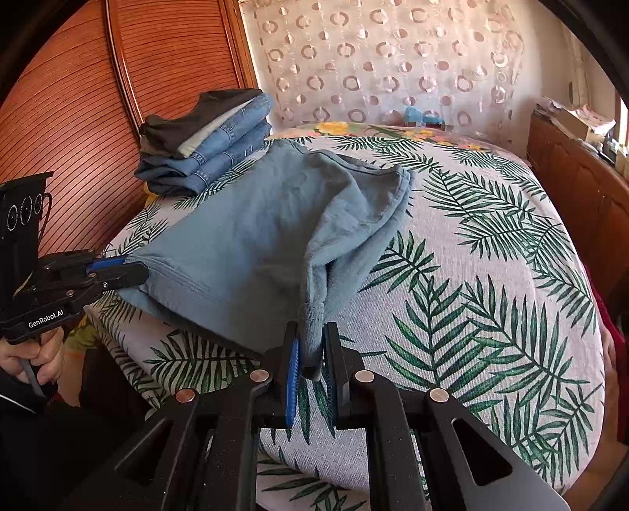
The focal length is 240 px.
Tell me if the palm-leaf cover at pixel (471, 275) is farther away than the surface at (426, 348). (Y/N) Y
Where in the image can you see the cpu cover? I can't see the cpu cover here.
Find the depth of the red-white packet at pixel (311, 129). I'd need a view that shows the red-white packet, and this one doesn't.
